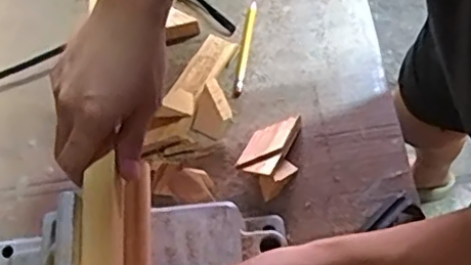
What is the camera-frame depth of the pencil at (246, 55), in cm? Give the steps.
Edge pixels: (253, 1), (236, 97)
Physical size parallel to the image plane ~ 9.9 cm
Apparent size = sqrt((253 - 236)**2 + (97 - 1)**2) = 97 px
Focal length ~ 620 px
Distance from the camera = focal length * physical size / apparent size = 620 * 9.9 / 97 = 63.3 cm
